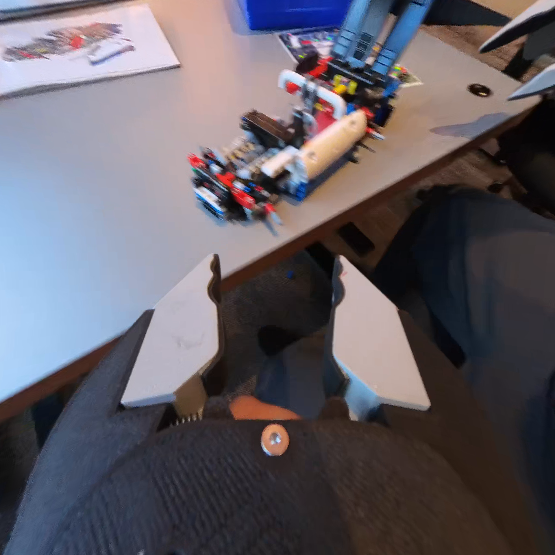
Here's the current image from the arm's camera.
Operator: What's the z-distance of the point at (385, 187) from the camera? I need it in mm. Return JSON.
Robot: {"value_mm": 253}
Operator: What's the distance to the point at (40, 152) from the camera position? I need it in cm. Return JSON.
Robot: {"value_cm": 25.3}
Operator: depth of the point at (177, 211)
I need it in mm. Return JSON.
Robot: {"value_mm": 228}
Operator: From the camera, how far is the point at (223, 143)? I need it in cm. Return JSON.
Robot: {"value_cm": 27.3}
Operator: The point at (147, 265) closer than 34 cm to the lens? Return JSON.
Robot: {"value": true}
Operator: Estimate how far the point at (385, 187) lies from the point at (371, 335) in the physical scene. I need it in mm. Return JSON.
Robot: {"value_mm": 227}
